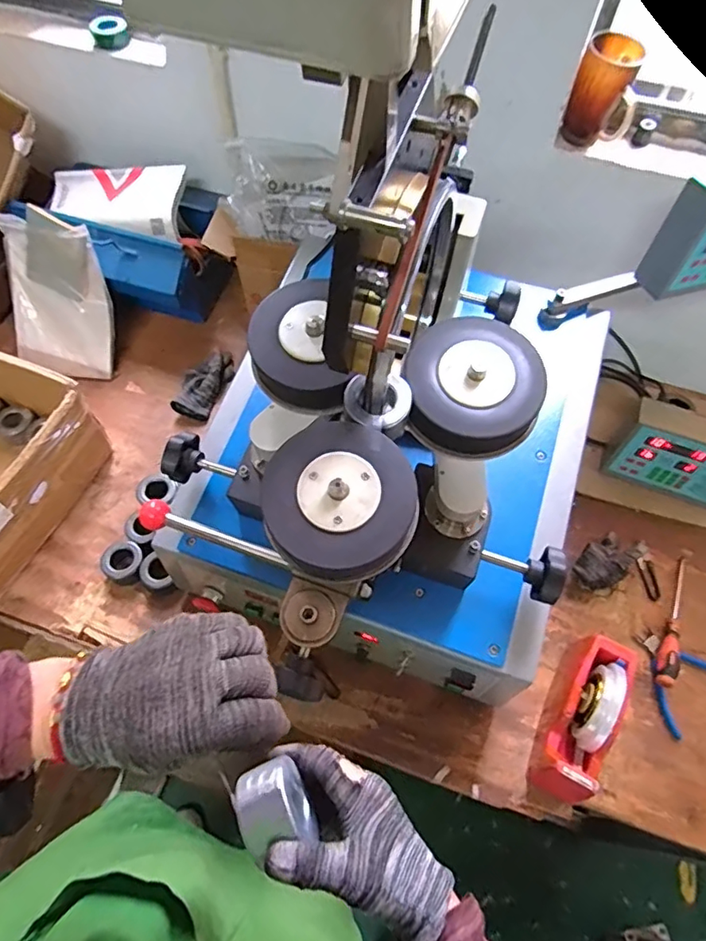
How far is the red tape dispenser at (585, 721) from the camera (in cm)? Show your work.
Edges: (608, 637), (551, 796)
True size parallel to the image plane ≈ 22.5 cm
Size in pixels = √((608 - 551)² + (796 - 637)²) = 169 px
Focal length ≈ 530 px
Depth = focal length · true size / size in pixels = 530 · 22.5 / 169 = 70.6 cm
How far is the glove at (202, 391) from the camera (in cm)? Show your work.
Edges: (223, 351), (185, 417)
True size parallel to the image plane ≈ 14.7 cm
Size in pixels = √((223 - 185)² + (417 - 351)²) = 76 px
Depth = focal length · true size / size in pixels = 530 · 14.7 / 76 = 102.5 cm
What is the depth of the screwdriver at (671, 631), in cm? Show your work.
Edges: (679, 559), (672, 686)
True size parallel to the image plane ≈ 19.3 cm
Size in pixels = √((679 - 672)² + (686 - 559)²) = 127 px
Depth = focal length · true size / size in pixels = 530 · 19.3 / 127 = 80.5 cm
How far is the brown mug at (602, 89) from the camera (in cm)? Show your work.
Edges: (626, 34), (572, 147)
True size parallel to the image plane ≈ 18.0 cm
Size in pixels = √((626 - 572)² + (147 - 34)²) = 125 px
Depth = focal length · true size / size in pixels = 530 · 18.0 / 125 = 76.3 cm
